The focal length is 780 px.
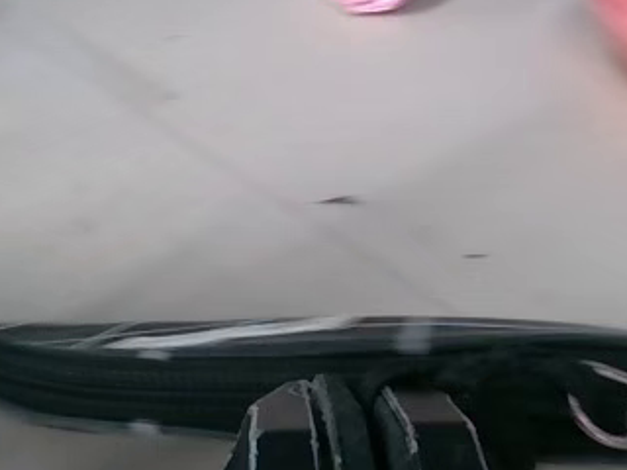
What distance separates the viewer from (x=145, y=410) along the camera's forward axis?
0.348 feet

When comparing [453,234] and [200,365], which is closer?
[200,365]

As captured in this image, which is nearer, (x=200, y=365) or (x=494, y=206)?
(x=200, y=365)

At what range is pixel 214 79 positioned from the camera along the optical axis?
1.201ft

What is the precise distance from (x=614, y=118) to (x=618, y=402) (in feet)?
0.82

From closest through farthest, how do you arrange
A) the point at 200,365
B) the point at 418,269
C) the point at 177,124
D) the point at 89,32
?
1. the point at 200,365
2. the point at 418,269
3. the point at 177,124
4. the point at 89,32

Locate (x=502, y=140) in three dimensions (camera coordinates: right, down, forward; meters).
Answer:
(0.074, -0.036, 0.314)

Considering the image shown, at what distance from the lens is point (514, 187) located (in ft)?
0.95

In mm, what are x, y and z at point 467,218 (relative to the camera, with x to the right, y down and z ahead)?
(53, -5, 277)

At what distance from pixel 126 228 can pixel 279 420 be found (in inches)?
8.65

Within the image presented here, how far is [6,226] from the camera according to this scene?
0.29 meters

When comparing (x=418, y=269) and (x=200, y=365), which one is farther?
(x=418, y=269)

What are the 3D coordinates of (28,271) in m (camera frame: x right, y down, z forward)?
(-0.101, 0.013, 0.267)

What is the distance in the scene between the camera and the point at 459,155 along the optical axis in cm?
30.7

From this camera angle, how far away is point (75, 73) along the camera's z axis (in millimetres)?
382

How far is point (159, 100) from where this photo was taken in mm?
355

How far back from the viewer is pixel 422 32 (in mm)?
385

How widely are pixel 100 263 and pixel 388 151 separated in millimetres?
120

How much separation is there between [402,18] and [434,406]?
344 millimetres

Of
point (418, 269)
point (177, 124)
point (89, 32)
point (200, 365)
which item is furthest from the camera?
point (89, 32)

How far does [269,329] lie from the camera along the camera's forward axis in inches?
4.40

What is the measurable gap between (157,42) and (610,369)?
1.129 feet

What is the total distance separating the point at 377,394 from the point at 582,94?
283 mm
